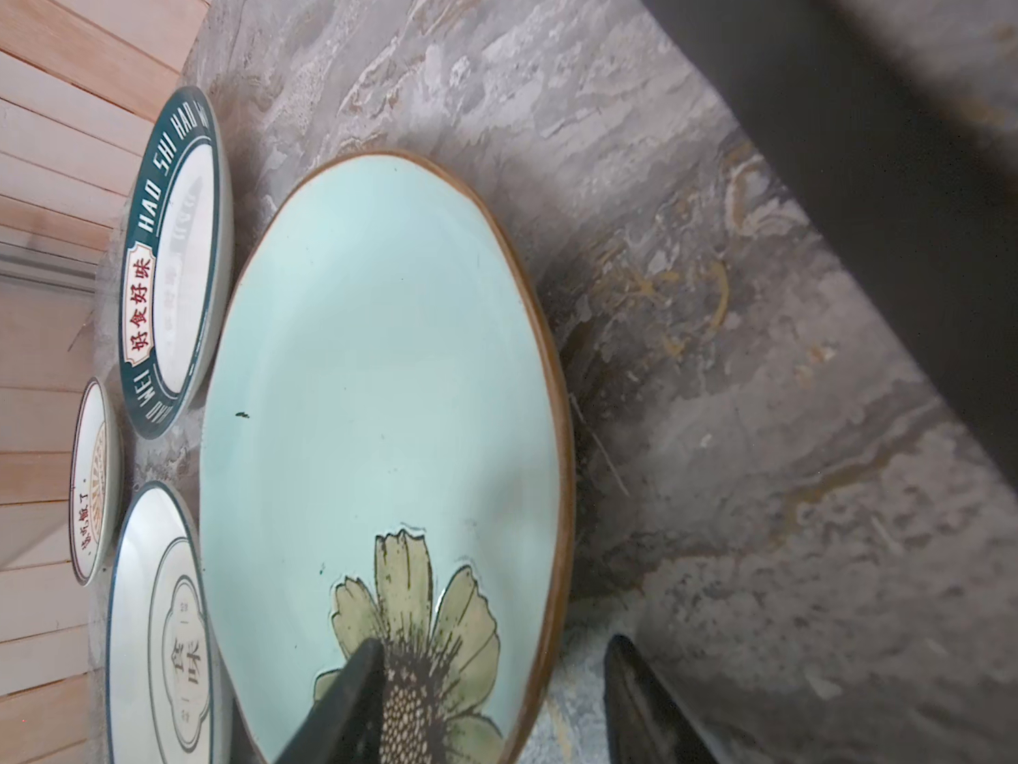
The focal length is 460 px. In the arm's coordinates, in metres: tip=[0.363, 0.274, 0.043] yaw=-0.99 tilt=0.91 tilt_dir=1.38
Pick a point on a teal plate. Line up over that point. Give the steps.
Teal plate: pixel (390, 450)
Where the gripper would land: (512, 650)
Gap right in the image ≈ -0.059 m
Gap up in the image ≈ 0.042 m
Image right, in the arm's axes = (cos(yaw), sin(yaw)) = (cos(-0.99), sin(-0.99)) = (0.549, -0.836)
Image up, in the arm's axes = (-sin(yaw), cos(yaw)) = (0.836, 0.549)
Move = gap right × image right + gap up × image up = -0.059 × (0.549, -0.836) + 0.042 × (0.836, 0.549) = (0.003, 0.072) m
New position = tip + move = (0.363, 0.274) + (0.003, 0.072) = (0.366, 0.346) m
Length of the move = √(0.003² + 0.072²) = 0.072 m
Lined up already (within 0.02 m)? 0.072 ≥ 0.02, so no
